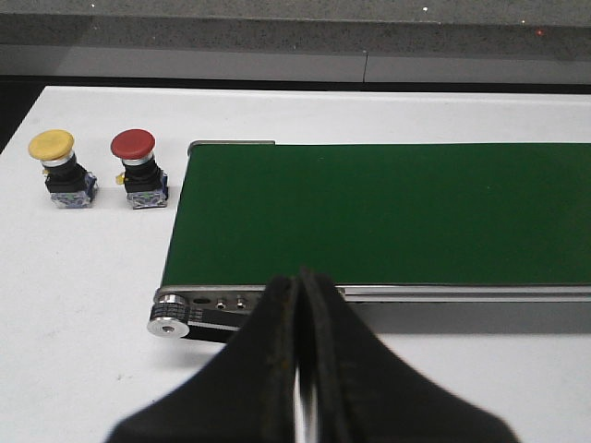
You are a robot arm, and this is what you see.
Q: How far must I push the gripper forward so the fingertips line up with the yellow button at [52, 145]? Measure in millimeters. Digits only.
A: 304
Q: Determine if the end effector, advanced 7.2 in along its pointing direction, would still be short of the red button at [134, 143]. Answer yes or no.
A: yes
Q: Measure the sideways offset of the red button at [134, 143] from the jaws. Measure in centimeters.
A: left by 14.1
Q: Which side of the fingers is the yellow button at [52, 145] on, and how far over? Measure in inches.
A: left by 8.3
